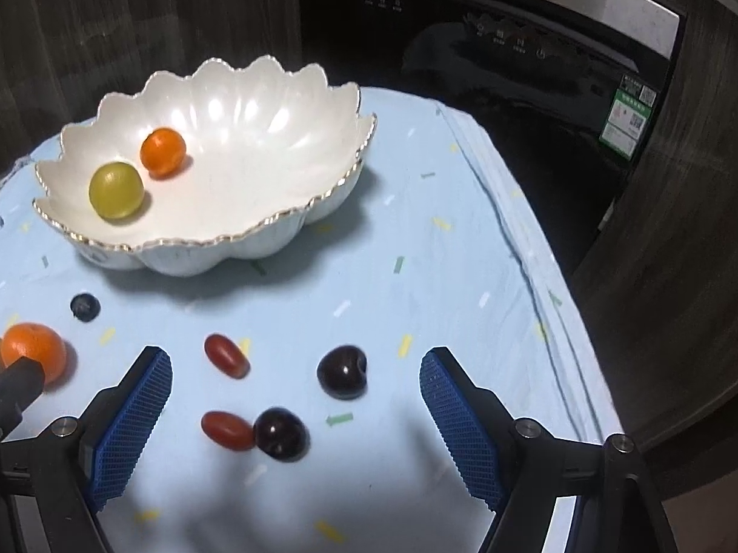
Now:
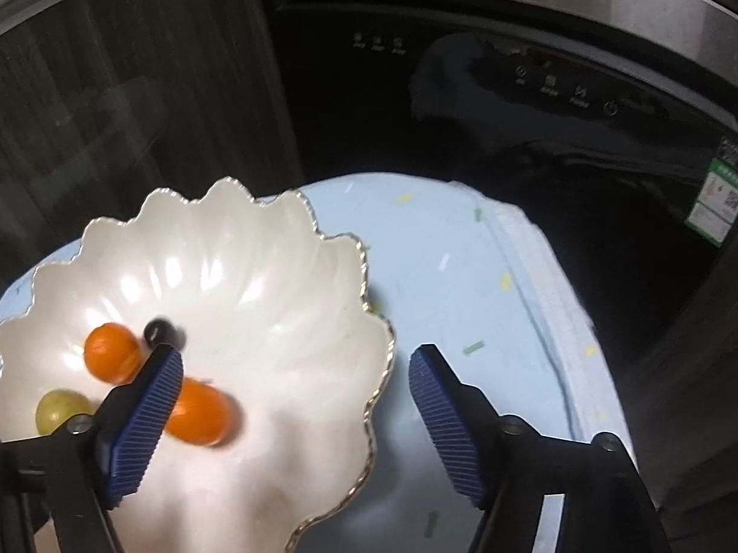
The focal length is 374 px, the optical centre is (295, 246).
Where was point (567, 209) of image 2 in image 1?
[512, 133]
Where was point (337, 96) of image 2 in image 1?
[345, 41]
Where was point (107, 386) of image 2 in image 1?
[146, 183]
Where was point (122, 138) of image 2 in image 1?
[167, 46]
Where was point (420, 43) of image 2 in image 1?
[413, 4]
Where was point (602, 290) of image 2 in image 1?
[541, 203]
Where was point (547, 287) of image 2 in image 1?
[484, 154]
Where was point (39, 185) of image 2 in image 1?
[90, 68]
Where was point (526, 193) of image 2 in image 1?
[482, 122]
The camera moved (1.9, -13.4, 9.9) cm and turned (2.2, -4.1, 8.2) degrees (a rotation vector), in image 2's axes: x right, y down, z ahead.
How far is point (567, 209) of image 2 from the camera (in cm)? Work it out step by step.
Match in image 1: (512, 133)
Lens distortion: too large to triangulate
Depth by eye: about 29.3 cm
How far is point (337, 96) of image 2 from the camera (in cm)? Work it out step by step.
Match in image 1: (345, 41)
Lens distortion: too large to triangulate
Depth by eye: about 46.0 cm
